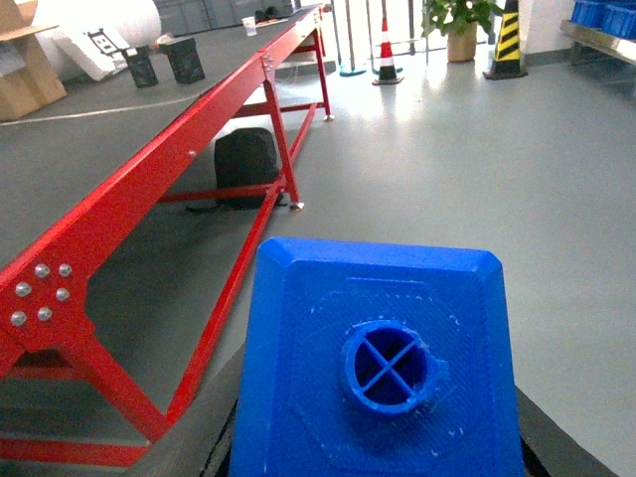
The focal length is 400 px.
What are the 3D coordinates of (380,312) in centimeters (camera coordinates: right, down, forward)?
(0.9, 1.0, 6.6)

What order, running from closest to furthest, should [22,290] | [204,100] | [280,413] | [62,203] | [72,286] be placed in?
[280,413], [22,290], [72,286], [62,203], [204,100]

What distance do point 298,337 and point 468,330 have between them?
2.8 cm

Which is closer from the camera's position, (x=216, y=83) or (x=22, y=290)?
(x=22, y=290)

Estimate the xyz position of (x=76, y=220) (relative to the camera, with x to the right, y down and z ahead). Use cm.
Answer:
(-40.8, -4.8, 64.9)

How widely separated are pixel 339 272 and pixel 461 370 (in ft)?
0.082

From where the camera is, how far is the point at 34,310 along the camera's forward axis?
0.561 meters

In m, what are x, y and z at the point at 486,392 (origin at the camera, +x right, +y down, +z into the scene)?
(0.026, 0.023, 0.064)

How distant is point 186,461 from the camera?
0.062 metres

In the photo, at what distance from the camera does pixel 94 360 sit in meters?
0.667

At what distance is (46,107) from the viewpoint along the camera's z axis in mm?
1444

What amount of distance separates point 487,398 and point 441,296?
0.018m

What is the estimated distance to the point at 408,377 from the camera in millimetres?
66

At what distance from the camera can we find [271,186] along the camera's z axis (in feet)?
6.954

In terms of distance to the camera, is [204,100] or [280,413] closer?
[280,413]

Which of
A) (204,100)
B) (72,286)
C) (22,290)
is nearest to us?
(22,290)

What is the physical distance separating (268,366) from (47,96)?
1.826 metres

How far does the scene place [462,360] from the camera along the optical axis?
65mm

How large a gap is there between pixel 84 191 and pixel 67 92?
3.891 ft

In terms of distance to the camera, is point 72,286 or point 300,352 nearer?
point 300,352

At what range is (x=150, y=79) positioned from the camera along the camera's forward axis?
144.0 cm

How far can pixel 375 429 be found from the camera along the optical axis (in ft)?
0.212

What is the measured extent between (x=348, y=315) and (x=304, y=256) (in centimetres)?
1.2
